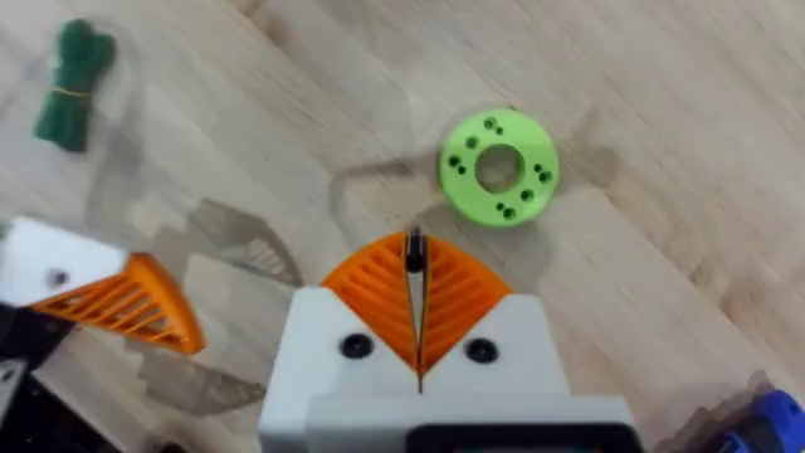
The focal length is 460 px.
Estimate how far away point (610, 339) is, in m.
0.382
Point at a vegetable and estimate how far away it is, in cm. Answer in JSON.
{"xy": [69, 81], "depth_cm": 35.1}
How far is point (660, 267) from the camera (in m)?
0.373
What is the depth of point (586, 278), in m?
0.376
